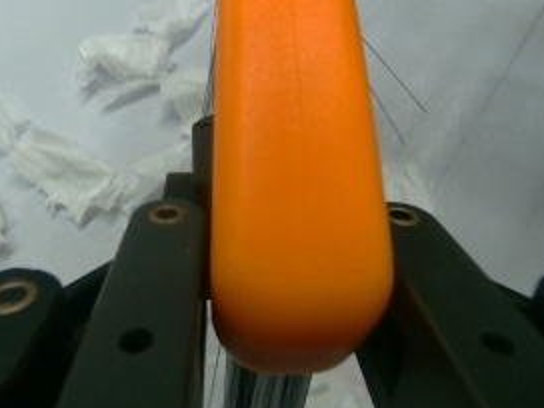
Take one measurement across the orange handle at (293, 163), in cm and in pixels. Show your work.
Actual span ≈ 2.8 cm
Edges: (215, 163), (379, 163)
Span in the image = 379 - 215 = 164 px
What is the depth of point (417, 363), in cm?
6.1
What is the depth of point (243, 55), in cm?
8.0
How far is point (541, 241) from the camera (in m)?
0.206
